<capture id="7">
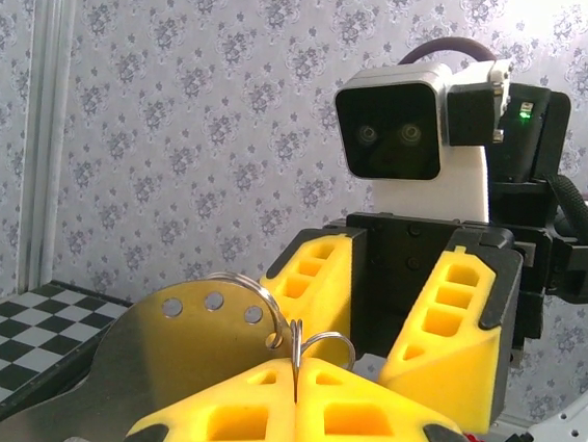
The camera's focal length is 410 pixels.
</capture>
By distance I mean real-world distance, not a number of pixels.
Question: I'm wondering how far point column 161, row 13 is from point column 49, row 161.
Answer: 32.3 centimetres

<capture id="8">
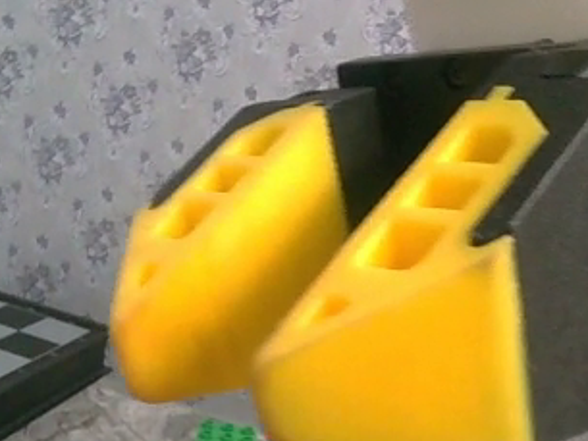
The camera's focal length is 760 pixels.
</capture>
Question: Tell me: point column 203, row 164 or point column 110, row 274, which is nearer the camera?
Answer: Point column 203, row 164

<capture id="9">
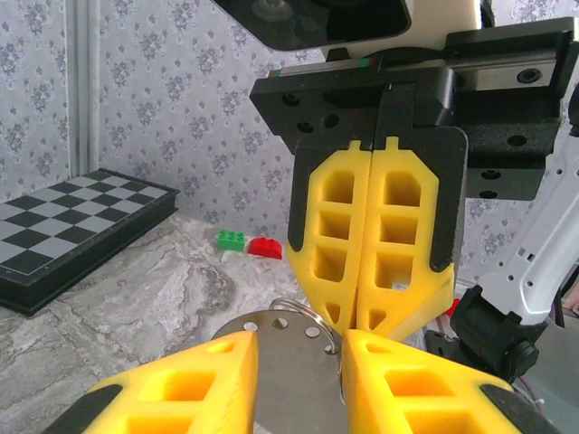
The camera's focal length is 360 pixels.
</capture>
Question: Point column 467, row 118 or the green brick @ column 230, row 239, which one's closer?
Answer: Point column 467, row 118

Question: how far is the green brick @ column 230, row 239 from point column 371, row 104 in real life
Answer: 54.4 centimetres

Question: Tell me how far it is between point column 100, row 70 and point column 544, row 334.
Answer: 97.8 centimetres

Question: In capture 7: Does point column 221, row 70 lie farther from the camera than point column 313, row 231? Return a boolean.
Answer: True

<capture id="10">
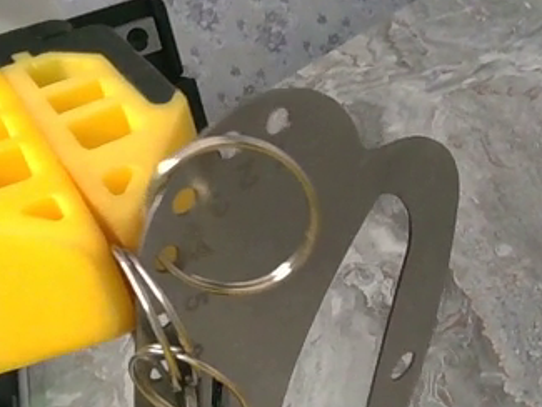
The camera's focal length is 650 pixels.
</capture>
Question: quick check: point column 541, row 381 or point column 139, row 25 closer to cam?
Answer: Point column 139, row 25

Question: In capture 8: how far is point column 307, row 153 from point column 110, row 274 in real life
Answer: 66.2 centimetres

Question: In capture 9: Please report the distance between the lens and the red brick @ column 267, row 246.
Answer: 64.4 centimetres

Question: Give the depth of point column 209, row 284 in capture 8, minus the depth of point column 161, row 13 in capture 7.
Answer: -52.2 centimetres

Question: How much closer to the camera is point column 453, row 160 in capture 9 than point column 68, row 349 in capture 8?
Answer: 56.6 centimetres

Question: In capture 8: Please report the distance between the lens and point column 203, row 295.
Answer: 13.1 centimetres

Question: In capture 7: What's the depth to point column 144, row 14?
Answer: 65.8 centimetres

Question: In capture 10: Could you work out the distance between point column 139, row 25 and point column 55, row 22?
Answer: 3.1 centimetres

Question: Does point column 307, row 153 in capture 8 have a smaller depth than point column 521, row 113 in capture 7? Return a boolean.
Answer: True

